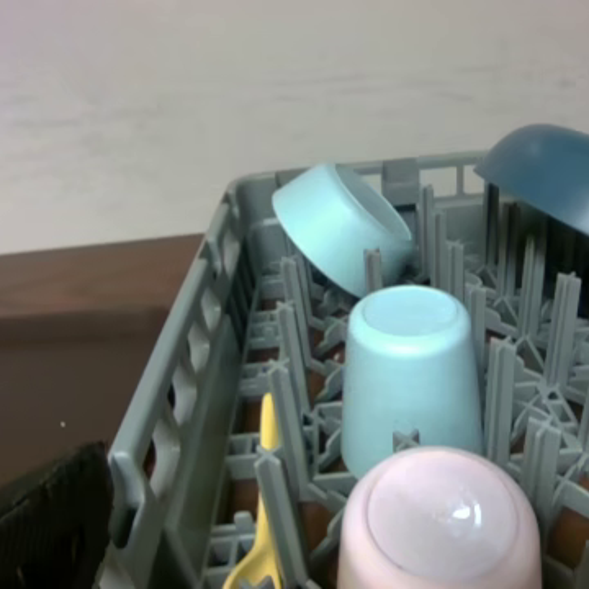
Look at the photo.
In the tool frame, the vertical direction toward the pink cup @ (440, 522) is down.
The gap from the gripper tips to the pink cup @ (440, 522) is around 6.9 centimeters.
